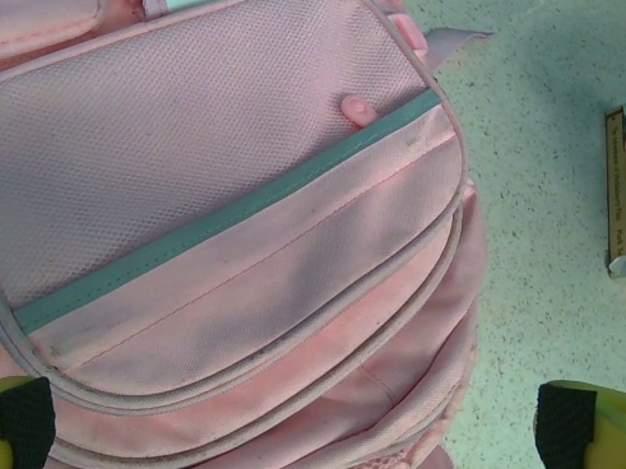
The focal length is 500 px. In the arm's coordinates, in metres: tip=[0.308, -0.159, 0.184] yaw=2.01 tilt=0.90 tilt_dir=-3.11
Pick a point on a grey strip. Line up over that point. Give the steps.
Grey strip: pixel (199, 224)
Where the gripper would land: (165, 397)
Gap right in the picture ≈ 0.007 m
Gap up in the picture ≈ 0.066 m
Picture right, in the arm's axes = (cos(yaw), sin(yaw)) = (cos(2.01), sin(2.01)) = (-0.425, 0.905)
Picture up, in the arm's axes = (-sin(yaw), cos(yaw)) = (-0.905, -0.425)
Move = gap right × picture right + gap up × picture up = 0.007 × (-0.425, 0.905) + 0.066 × (-0.905, -0.425) = (-0.063, -0.022) m
Goal = tip + move = (0.308, -0.159) + (-0.063, -0.022) = (0.245, -0.181) m
Length of the move = √((-0.063)² + (-0.022)²) = 0.067 m
Lined up already (within 0.02 m)? 0.067 ≥ 0.02, so no
